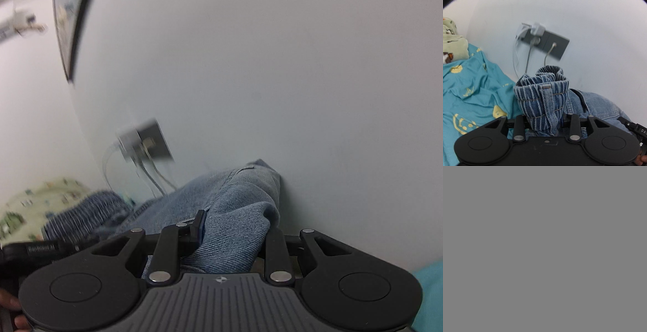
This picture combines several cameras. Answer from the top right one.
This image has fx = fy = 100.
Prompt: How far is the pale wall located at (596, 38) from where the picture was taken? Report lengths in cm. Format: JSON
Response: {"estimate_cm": 25.9}

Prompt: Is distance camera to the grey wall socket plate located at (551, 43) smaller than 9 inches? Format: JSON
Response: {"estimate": false}

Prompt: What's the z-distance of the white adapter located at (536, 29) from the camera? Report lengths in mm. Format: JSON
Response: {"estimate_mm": 284}

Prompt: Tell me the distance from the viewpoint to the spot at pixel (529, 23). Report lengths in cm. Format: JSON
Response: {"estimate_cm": 33.8}

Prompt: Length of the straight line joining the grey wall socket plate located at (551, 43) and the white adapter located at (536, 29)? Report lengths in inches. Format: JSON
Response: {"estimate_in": 3.1}

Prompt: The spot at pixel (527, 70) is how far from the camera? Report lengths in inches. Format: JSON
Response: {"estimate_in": 15.8}

